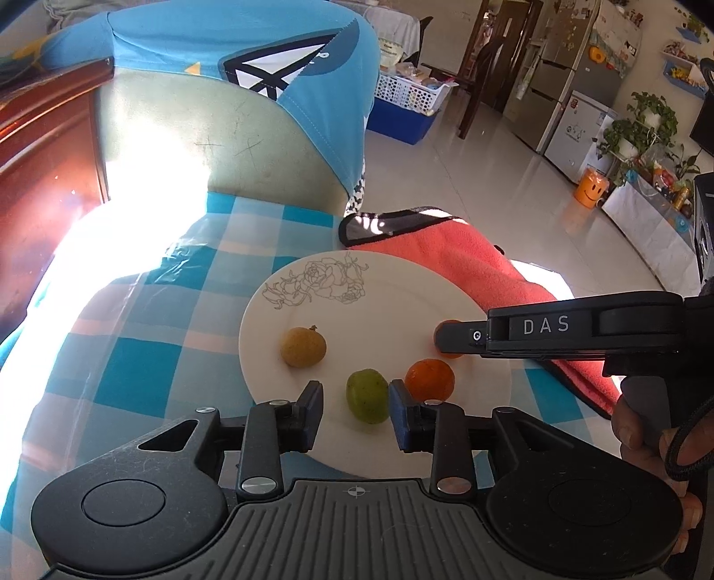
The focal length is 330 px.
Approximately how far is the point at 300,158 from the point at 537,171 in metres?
2.37

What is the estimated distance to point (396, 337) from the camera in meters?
0.26

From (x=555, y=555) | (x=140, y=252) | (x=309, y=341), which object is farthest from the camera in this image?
(x=140, y=252)

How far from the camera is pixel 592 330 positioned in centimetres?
9.9

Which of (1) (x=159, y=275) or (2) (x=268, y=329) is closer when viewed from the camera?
(2) (x=268, y=329)

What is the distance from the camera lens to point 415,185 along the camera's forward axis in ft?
4.18

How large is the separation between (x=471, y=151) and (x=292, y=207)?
1912mm

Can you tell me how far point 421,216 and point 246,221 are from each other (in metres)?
0.19

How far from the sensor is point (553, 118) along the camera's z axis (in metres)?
2.22

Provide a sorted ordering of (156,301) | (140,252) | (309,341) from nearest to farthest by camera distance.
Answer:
(309,341) < (156,301) < (140,252)

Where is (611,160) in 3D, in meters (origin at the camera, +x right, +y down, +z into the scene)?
(1.952, -1.141, 1.824)

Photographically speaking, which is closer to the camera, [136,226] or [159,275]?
[159,275]

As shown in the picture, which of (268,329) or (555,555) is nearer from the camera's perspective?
(555,555)

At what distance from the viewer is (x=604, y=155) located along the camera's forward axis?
1.83m

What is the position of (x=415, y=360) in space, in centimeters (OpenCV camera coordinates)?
(4.4, 4.0, 25.0)

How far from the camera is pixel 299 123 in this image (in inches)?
11.62

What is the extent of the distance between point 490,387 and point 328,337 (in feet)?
0.42

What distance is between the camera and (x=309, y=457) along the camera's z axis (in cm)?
18.6

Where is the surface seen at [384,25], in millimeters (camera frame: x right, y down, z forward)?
(174, -1880, 1612)

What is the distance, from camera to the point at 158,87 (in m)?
0.25

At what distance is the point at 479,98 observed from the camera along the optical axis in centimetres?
183.9

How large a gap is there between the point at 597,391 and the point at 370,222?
0.994ft

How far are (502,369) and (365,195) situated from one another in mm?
1000
